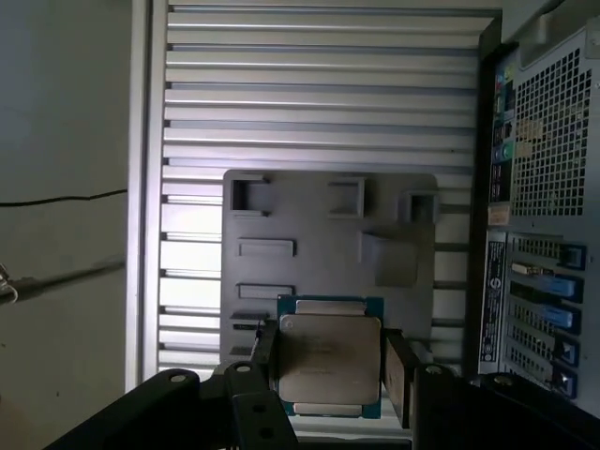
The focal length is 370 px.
Q1. Checking: how far is the cpu at (328,347) from my camera right now?
A1. 15.6cm.

Q2. Checking: how far is pixel (349,236) from my camera right now?
A2. The depth is 37.9cm.

Q3. i need the depth for pixel (25,312)
A3. 128.3cm from the camera.

Q4. Pixel (510,23) or pixel (486,258): which one is nearer the camera?
A4. The closer one is pixel (510,23).

Q5. What's the distance from my viewpoint to pixel (148,297)?
A5. It's 39.8cm away.

Q6. Which one's nearer, pixel (74,224) or pixel (367,368)?
A6. Pixel (367,368) is closer.

